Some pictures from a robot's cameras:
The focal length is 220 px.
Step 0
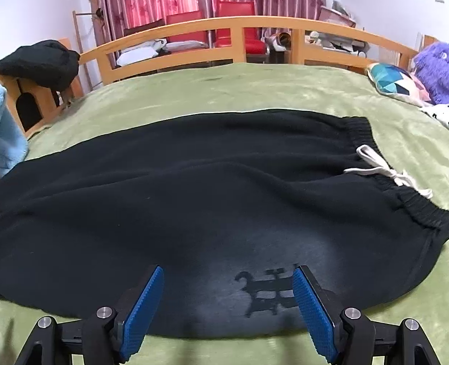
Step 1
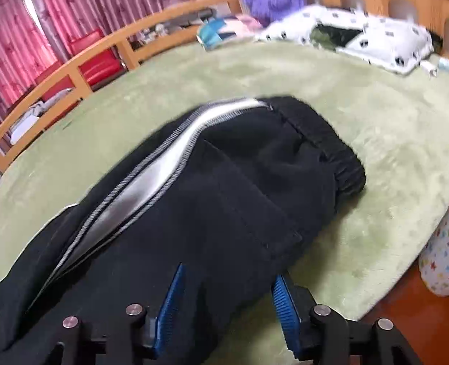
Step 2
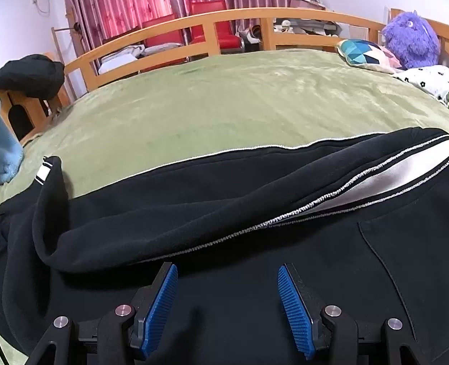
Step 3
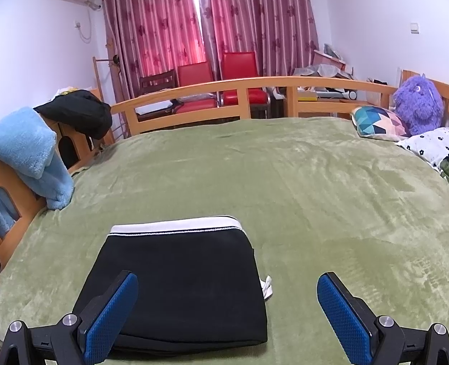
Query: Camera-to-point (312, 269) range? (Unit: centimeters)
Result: 37.2 cm
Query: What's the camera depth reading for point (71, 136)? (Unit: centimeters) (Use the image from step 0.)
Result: 59.6 cm
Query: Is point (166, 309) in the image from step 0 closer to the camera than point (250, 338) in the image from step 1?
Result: no
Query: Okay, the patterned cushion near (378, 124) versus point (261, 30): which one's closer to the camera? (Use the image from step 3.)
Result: the patterned cushion near (378, 124)
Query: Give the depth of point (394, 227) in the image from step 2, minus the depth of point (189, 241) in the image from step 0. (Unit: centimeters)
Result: -6.3 cm
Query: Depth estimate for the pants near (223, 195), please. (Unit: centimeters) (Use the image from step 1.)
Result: 17.1 cm
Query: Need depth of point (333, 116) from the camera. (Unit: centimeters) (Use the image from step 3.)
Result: 122.8 cm
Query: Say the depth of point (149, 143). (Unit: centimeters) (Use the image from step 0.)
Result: 42.2 cm
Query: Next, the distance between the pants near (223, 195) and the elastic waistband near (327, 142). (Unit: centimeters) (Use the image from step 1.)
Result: 11.2 cm
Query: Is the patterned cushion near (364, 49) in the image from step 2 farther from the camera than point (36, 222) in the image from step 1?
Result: yes
